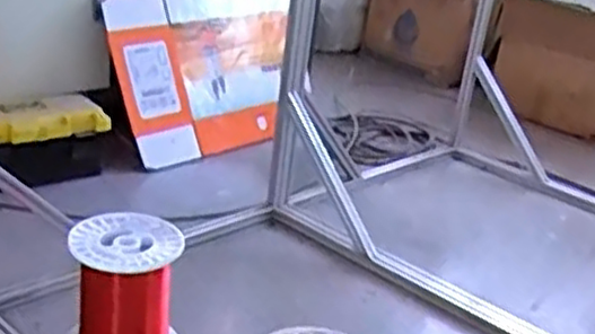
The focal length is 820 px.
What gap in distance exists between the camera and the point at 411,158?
2.459 meters

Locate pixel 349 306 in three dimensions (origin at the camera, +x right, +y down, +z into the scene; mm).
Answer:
(111, 298, 1727)

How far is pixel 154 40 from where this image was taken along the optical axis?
219.5 centimetres

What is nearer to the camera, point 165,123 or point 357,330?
point 357,330

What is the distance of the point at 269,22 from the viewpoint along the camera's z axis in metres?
2.490

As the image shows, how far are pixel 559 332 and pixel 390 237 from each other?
437 millimetres

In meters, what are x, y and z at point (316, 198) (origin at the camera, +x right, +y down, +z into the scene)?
(0.047, 0.077, 2.005)

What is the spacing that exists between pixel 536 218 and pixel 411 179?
36.4cm

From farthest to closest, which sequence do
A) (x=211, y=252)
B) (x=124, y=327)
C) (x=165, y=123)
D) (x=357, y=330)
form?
(x=165, y=123), (x=211, y=252), (x=357, y=330), (x=124, y=327)

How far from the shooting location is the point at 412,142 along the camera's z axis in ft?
8.413

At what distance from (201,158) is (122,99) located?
29.0 centimetres

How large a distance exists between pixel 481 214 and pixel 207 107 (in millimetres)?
830

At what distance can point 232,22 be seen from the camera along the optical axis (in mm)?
2404

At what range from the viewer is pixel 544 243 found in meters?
2.095

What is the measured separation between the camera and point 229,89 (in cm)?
243.0

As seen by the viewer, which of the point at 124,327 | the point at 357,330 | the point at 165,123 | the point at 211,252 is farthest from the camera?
the point at 165,123

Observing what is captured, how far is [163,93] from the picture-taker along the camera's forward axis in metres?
2.227

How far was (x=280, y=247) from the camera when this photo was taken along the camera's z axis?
6.163 feet

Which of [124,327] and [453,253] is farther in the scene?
[453,253]

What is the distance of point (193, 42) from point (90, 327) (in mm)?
1121

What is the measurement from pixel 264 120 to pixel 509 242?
31.34 inches

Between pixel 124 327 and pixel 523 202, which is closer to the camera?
pixel 124 327

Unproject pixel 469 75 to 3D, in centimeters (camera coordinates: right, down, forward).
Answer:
(50.8, -27.0, 246.1)
